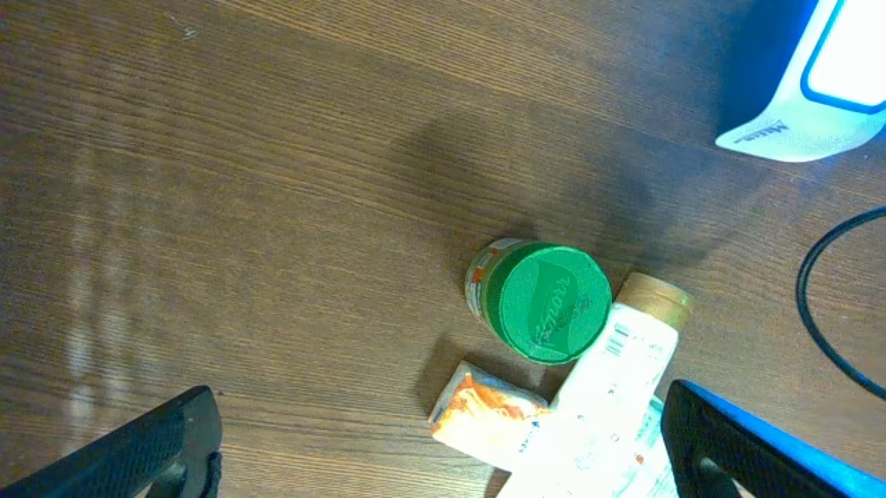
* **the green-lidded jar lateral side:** right
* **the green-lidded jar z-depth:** 24.2 cm
